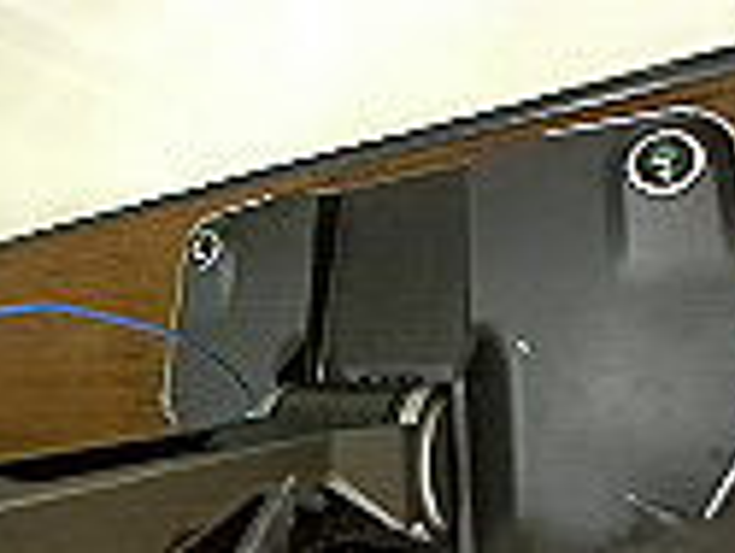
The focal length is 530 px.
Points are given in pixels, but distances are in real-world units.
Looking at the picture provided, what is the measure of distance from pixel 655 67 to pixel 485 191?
353 millimetres

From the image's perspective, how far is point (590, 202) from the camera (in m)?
0.466

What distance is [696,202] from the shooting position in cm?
42.2

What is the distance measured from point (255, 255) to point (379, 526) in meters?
0.379

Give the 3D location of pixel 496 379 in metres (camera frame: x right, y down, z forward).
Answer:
(0.114, 0.091, 0.468)

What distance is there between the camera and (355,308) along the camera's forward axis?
1.998 ft

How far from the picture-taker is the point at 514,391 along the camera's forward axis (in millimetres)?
459

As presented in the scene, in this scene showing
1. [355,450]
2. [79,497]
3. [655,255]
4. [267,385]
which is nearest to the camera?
[79,497]

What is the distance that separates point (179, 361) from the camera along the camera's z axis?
692 mm

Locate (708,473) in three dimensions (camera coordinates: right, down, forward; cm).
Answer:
(24.6, 14.3, 38.0)

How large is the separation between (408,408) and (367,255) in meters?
0.245

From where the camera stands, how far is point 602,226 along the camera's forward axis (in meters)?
0.457

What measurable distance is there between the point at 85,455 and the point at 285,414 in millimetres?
220

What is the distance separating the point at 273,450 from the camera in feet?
0.971

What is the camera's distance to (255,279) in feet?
2.159

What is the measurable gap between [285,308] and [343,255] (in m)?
0.095

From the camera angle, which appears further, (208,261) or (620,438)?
(208,261)

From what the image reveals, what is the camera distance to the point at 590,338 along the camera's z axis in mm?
442

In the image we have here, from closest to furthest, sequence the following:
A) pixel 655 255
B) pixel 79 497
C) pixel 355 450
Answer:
pixel 79 497 < pixel 355 450 < pixel 655 255

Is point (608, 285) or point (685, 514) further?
point (608, 285)

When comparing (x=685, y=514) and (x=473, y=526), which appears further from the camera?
(x=473, y=526)

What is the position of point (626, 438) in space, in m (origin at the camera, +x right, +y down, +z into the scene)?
(0.202, 0.127, 0.413)

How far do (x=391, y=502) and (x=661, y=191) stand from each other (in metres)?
0.328
